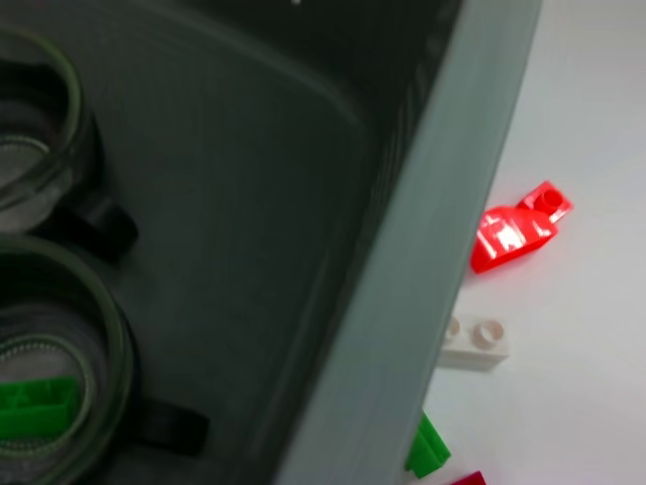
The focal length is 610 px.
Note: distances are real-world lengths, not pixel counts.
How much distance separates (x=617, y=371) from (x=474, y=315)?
0.059 metres

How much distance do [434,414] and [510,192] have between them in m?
0.101

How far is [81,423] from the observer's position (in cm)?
18.9

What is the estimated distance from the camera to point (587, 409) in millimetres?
227

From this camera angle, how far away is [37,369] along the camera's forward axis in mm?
208

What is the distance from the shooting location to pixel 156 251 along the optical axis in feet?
0.753

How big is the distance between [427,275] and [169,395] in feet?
0.523

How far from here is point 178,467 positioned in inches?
7.89

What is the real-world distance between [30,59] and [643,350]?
0.249 meters

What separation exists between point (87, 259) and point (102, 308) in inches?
2.49

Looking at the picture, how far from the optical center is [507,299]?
242 millimetres

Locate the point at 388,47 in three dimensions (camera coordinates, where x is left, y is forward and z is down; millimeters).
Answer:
(-27, 229, -74)

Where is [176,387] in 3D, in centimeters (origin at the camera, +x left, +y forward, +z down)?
(4.8, 21.0, 4.8)

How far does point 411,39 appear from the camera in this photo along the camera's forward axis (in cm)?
21.1

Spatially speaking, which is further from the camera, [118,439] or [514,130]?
[514,130]

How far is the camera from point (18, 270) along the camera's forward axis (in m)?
0.185

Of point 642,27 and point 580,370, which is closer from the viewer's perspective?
point 580,370

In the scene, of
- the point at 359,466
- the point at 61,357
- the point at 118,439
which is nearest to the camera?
the point at 359,466

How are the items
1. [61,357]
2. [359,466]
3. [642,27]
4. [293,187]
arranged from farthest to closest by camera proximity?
[642,27] > [293,187] > [61,357] > [359,466]

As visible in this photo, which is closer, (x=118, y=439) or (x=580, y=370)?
(x=118, y=439)

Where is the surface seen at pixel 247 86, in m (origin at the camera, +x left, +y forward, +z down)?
(0.029, 0.264, -0.069)

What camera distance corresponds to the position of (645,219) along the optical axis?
0.863 feet
